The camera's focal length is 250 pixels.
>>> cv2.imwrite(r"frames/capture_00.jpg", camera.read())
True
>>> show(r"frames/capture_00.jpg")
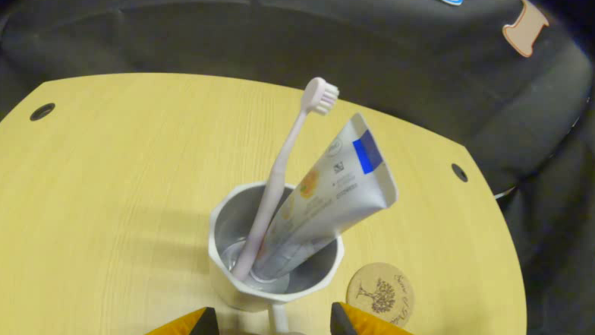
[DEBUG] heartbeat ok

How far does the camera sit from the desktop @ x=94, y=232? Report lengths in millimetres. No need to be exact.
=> approx. 184 mm
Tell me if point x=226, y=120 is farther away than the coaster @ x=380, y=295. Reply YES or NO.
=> YES
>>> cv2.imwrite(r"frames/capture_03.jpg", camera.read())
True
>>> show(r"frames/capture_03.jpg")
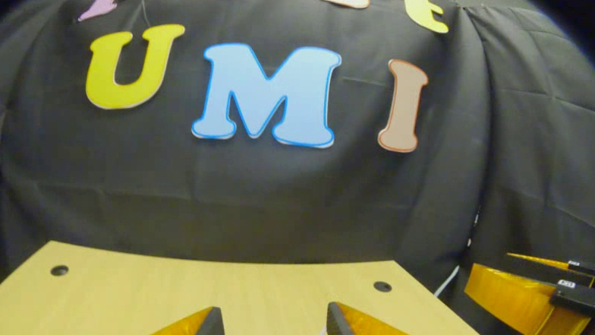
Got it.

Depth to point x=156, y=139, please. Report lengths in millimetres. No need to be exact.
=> approx. 520 mm
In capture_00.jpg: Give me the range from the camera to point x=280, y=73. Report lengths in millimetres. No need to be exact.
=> approx. 487 mm
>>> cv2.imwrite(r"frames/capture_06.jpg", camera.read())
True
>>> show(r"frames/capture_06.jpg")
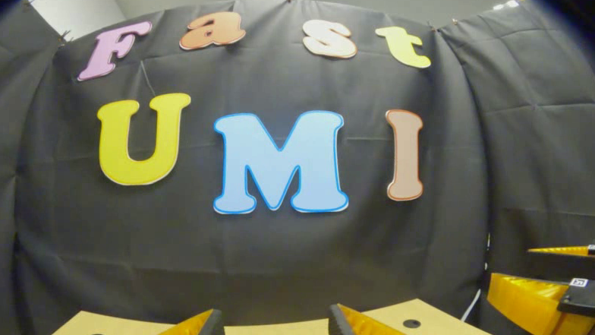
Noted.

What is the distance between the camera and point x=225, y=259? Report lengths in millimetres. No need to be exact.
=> approx. 499 mm
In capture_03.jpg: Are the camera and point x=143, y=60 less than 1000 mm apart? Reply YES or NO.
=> YES
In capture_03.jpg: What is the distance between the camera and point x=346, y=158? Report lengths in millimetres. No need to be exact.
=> approx. 627 mm
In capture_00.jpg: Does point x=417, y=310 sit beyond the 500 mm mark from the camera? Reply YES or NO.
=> NO
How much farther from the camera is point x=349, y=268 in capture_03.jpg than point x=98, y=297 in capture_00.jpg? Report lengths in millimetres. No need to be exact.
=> 509 mm
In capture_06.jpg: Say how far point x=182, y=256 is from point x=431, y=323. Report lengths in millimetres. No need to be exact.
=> approx. 661 mm
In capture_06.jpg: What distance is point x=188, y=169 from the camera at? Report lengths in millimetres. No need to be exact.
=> approx. 521 mm
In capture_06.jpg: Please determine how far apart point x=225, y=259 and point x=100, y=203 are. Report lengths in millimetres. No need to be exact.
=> approx. 370 mm
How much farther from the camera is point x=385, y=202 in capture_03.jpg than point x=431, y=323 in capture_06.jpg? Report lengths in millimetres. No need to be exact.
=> 243 mm
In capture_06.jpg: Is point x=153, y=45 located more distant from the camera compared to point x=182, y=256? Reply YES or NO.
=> YES
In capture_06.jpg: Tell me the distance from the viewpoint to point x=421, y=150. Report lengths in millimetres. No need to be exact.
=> approx. 625 mm
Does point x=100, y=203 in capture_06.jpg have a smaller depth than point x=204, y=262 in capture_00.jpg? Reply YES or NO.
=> NO
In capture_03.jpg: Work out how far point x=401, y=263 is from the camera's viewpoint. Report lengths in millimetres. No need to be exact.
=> approx. 665 mm
